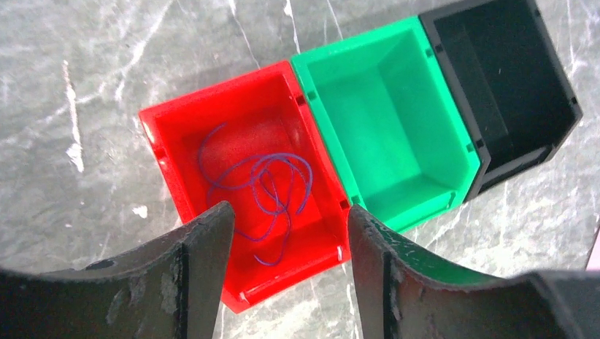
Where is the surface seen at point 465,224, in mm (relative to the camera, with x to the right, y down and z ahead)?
(184, 62, 348)

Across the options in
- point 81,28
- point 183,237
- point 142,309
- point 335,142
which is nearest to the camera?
point 142,309

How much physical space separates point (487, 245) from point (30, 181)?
46.6 cm

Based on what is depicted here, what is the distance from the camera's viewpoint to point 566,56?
0.387 meters

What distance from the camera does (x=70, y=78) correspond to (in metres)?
0.296

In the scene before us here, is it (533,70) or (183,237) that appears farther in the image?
(533,70)

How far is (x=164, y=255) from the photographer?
0.083 m

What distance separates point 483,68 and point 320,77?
8.03 inches

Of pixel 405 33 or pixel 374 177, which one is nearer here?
pixel 405 33

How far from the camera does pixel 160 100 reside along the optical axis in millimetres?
306

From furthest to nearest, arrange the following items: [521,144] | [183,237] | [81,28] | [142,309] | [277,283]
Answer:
[521,144]
[81,28]
[277,283]
[183,237]
[142,309]

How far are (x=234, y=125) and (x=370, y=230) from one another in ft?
0.773

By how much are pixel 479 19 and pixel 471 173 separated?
166 millimetres

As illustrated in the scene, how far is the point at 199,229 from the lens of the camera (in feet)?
0.342

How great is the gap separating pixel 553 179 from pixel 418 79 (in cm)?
23.3

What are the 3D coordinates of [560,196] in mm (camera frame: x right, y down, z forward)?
(312, 32, 370)

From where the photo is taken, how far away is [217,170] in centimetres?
30.8

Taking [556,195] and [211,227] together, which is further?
[556,195]

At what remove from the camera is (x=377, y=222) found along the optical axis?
0.373 feet

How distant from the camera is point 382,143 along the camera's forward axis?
1.107 feet

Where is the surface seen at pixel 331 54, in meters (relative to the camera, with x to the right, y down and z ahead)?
(0.025, -0.092, 0.252)

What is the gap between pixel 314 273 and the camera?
0.276 metres

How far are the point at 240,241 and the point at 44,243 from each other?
0.173m
